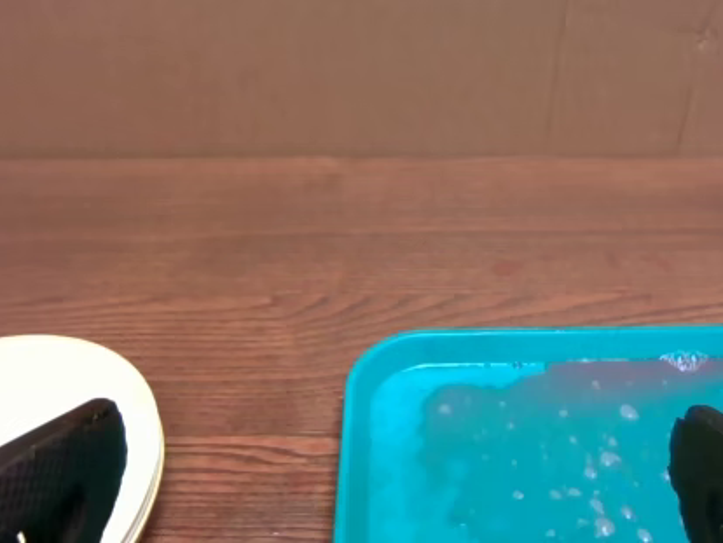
Measured sideways from the fingers, the position of the wet tray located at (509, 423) is 5.8cm to the right.
The approach-axis offset between the TCP and the wet tray is 15.4cm.
